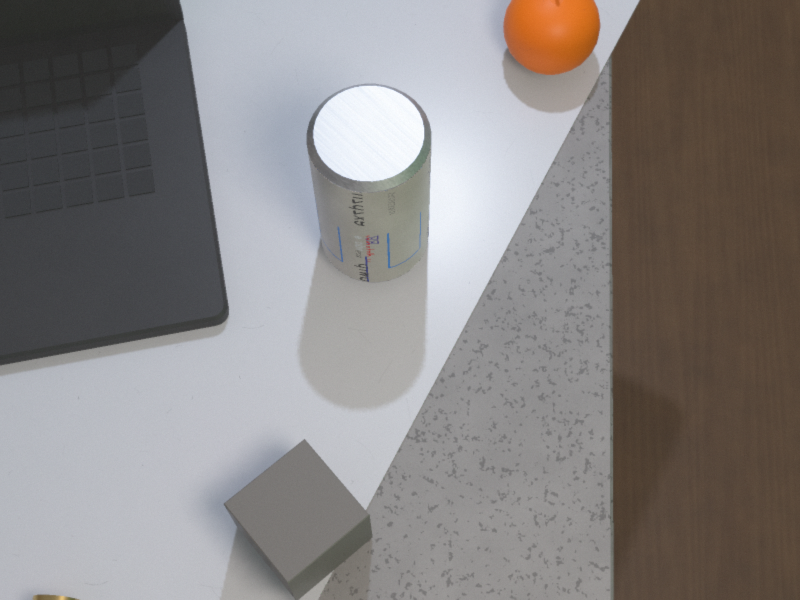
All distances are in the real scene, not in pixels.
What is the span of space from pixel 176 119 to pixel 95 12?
0.089 metres

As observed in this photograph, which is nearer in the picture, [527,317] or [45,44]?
[527,317]

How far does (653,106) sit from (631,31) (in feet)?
0.377

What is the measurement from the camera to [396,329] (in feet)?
2.367

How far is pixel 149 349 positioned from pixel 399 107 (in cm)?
21.2

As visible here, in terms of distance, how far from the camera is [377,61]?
0.797m

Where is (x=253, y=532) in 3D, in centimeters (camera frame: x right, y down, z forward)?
(-7.5, 11.9, 62.0)

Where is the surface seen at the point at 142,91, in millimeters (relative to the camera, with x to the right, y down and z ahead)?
(-165, -133, 775)

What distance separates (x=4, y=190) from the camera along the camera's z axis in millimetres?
746

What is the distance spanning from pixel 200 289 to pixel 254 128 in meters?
0.121

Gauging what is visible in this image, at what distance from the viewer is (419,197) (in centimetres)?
65.8

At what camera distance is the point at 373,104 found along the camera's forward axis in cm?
64.1

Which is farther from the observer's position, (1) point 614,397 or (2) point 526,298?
(1) point 614,397

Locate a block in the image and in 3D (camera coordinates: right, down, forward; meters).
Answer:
(300, 519), at (-0.051, 0.113, 0.622)

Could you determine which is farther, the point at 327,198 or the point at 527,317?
the point at 527,317

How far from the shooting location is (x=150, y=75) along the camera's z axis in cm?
78.0

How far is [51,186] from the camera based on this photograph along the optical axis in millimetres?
747

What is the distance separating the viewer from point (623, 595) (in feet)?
4.200
